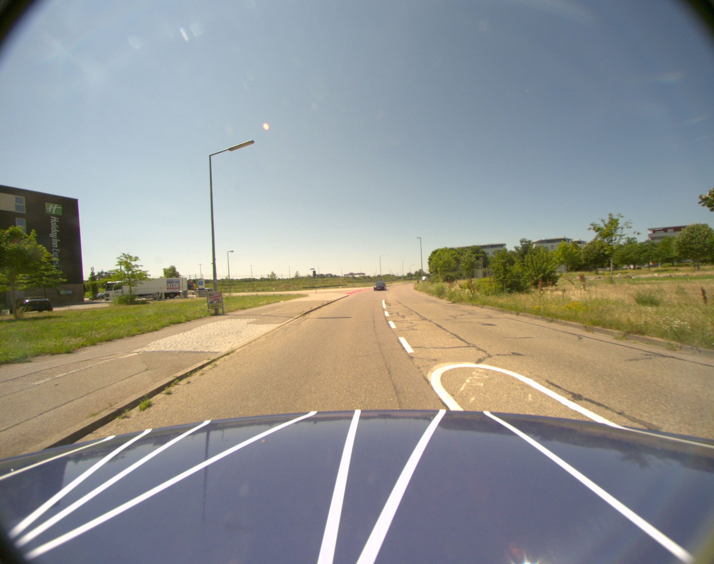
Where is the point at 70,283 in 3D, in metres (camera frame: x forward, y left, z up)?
(38.05, 43.75, 0.16)

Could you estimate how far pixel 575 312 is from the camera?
899 cm

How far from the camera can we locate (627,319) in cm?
746

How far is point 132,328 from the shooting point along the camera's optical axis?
352 inches

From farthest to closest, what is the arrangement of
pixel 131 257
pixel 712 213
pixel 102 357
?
pixel 131 257
pixel 712 213
pixel 102 357

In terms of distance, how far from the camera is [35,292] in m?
35.2

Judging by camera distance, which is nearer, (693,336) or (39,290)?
(693,336)

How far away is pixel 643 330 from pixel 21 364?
1393cm

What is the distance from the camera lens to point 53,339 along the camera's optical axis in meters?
7.55

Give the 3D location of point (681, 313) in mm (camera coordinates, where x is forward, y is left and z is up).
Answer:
(6849, -8830, -782)

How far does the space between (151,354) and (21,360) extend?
7.29 ft

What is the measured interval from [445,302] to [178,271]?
4886 centimetres

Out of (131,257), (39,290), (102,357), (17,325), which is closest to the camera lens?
(102,357)

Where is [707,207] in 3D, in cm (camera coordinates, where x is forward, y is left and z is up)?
(1059, -1474, 327)

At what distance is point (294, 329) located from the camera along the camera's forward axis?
9235 millimetres

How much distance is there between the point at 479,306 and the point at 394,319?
577 cm

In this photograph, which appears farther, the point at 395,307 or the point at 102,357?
the point at 395,307

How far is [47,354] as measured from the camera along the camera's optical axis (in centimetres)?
572

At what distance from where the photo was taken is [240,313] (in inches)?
558

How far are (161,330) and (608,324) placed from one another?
1442cm

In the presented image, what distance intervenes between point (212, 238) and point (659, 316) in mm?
17250

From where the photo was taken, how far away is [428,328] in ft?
28.6

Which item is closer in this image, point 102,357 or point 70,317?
point 102,357
